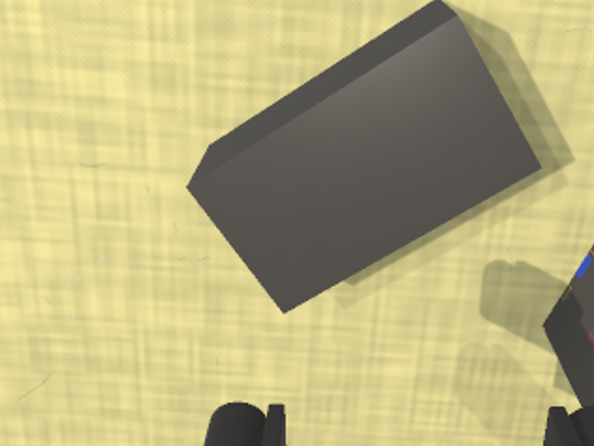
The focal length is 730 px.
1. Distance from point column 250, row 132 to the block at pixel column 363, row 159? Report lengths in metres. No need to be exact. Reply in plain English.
As the crow flies, the block at pixel column 363, row 159 to point column 250, row 132 is 0.03 metres.
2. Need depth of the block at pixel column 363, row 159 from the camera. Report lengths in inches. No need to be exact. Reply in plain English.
Along the camera's viewing axis, the block at pixel column 363, row 159 is 6 inches out.
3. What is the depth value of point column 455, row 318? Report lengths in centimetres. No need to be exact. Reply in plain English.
From where the picture was taken, point column 455, row 318 is about 21 centimetres away.
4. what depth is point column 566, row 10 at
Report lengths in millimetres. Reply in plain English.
From the viewpoint of this photo, point column 566, row 10 is 175 millimetres away.
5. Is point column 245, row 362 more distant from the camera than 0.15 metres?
yep
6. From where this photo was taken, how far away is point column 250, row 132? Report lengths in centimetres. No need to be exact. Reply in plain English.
In this image, the depth of point column 250, row 132 is roughly 17 centimetres.
